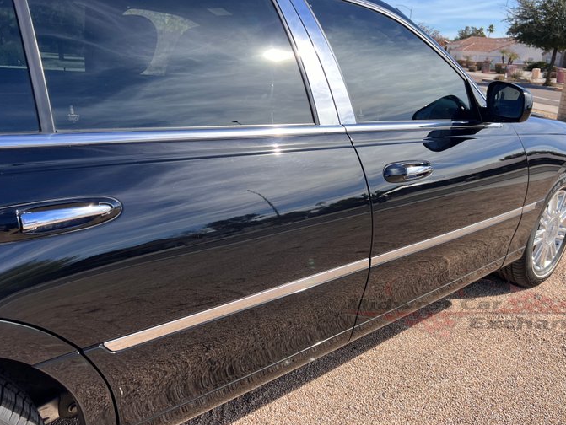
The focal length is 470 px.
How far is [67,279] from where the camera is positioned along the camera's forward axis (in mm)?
1242

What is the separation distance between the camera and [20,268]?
117cm

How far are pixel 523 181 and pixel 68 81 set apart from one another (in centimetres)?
242

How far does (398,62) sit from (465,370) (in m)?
1.67

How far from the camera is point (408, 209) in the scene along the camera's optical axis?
202cm

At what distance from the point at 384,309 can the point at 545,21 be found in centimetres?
3467

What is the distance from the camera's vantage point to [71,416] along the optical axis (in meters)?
1.59

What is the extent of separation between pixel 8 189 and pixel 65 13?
611 millimetres

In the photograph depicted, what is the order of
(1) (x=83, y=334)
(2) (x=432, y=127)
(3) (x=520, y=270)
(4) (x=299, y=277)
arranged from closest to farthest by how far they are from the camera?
(1) (x=83, y=334) → (4) (x=299, y=277) → (2) (x=432, y=127) → (3) (x=520, y=270)

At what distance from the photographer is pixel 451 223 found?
2301 mm

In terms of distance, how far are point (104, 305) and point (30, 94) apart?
2.08ft

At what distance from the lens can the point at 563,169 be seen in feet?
10.1

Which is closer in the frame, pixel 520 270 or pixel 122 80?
pixel 122 80

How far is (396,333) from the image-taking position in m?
2.86

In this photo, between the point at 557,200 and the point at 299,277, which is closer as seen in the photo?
the point at 299,277

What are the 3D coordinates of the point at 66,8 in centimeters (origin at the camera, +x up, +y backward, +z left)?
(62, -145, 66)

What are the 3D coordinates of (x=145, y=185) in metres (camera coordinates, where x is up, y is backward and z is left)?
(0.08, -1.37, 0.40)

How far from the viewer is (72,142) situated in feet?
4.39

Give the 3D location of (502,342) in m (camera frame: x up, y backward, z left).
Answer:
(-0.78, -2.77, -1.31)

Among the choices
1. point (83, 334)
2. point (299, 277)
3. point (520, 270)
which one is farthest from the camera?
point (520, 270)

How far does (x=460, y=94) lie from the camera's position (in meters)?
2.54

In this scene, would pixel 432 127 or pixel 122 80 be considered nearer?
pixel 122 80

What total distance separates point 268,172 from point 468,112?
145 cm
